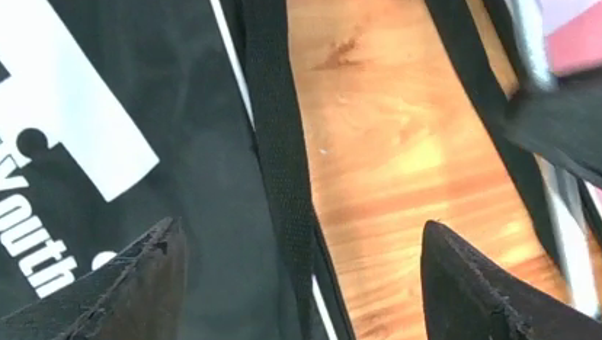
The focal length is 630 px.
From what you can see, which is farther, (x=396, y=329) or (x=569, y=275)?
(x=569, y=275)

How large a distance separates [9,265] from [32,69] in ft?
0.236

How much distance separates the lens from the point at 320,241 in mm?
271

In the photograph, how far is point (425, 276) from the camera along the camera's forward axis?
14.1cm

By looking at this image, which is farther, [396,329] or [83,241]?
[396,329]

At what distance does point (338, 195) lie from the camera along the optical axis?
303 millimetres

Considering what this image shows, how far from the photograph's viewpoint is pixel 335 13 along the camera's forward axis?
282 millimetres

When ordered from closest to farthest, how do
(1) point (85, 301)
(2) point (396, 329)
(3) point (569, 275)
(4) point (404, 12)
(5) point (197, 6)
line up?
(1) point (85, 301), (5) point (197, 6), (4) point (404, 12), (2) point (396, 329), (3) point (569, 275)

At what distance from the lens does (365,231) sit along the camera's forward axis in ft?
1.029

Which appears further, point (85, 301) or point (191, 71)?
point (191, 71)

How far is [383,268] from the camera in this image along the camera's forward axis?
0.323 meters

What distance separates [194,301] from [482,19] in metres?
0.194

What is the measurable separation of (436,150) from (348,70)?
6.6 centimetres

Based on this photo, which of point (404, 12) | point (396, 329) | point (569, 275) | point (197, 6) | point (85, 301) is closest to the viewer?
point (85, 301)

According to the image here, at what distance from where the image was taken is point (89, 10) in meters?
0.219

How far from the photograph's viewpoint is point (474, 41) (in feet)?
1.020

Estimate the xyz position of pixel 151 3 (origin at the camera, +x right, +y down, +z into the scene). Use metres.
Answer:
(-0.054, -0.060, 0.226)

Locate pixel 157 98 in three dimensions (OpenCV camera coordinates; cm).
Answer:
(-5.3, -2.7, 23.2)

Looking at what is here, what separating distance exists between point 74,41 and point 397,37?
148 mm

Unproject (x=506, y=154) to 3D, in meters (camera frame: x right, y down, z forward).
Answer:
(0.111, -0.008, 0.337)

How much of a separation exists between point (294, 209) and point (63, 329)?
0.571 feet

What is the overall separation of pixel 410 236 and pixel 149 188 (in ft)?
0.484

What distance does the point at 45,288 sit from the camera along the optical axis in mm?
235
